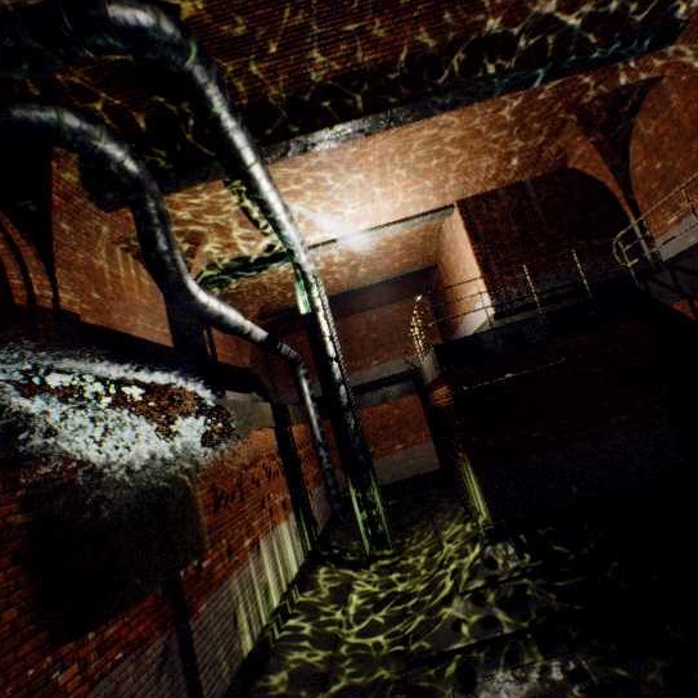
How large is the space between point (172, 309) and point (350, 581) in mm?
9149

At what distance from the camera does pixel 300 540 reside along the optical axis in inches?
439

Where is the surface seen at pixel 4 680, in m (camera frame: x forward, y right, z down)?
(3.23, -2.55, 2.46)

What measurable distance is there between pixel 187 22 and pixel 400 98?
12.5ft

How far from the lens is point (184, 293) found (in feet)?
25.3

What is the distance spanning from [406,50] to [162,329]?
9205 mm

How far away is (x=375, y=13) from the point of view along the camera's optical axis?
638 cm

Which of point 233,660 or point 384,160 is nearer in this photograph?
point 233,660

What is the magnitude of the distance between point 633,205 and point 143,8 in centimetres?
1278

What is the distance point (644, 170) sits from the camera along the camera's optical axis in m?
11.0

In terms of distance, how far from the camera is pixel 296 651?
7.20m

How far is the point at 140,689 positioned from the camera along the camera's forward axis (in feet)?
15.5

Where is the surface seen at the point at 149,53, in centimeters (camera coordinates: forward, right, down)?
(547, -258, -385)

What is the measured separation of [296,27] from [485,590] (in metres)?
10.2

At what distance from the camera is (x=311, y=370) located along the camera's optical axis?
22413 mm

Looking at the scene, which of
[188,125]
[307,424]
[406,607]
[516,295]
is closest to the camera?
[188,125]

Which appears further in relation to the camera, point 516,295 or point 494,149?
point 516,295

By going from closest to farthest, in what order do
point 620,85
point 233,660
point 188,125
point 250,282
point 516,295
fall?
point 233,660
point 188,125
point 620,85
point 516,295
point 250,282

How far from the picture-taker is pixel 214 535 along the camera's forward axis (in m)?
6.82

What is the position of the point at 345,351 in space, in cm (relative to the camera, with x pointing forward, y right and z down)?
(2239, -15, 13)

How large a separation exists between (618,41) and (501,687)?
36.9 feet

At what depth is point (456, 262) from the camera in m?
14.3
